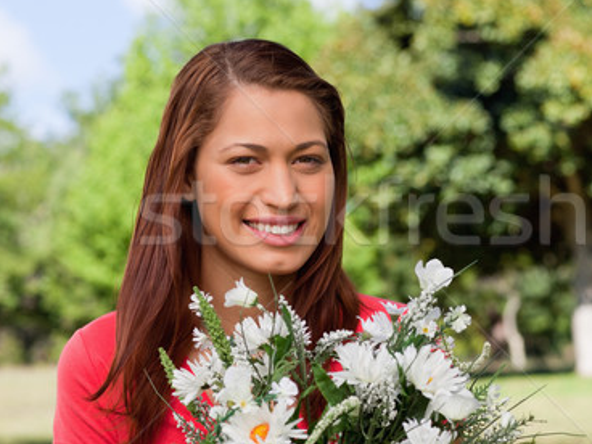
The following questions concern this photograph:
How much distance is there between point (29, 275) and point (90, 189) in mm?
19945

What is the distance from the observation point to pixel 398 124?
19.8 metres

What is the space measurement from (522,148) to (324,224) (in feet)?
60.8

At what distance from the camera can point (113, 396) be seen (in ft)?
6.98

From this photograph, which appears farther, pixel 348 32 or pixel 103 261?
pixel 103 261

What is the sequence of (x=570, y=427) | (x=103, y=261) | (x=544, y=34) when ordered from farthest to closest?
1. (x=103, y=261)
2. (x=544, y=34)
3. (x=570, y=427)

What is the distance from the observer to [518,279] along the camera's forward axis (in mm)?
39157

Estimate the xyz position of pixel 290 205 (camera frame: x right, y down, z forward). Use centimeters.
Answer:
(-1, -3, 198)

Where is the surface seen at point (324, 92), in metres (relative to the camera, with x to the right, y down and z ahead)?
(0.06, -0.28, 2.13)

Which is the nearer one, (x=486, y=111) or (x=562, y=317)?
(x=486, y=111)

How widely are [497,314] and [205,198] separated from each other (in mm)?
43299

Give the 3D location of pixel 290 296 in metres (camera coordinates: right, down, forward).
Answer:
(-0.01, 0.17, 2.26)

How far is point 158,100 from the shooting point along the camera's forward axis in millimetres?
20419

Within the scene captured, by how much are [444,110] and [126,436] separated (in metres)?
18.2

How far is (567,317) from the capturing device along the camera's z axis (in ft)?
132

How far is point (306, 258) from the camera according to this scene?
6.81 feet

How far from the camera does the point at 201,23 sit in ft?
77.4

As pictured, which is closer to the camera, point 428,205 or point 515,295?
point 428,205

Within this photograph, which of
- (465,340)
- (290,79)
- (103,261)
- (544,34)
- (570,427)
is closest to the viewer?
(290,79)

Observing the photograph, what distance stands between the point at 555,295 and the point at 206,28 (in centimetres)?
2151

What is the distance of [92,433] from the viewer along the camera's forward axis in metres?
2.12

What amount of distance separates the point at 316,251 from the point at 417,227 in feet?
68.7

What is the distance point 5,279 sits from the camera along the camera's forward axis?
43133 millimetres
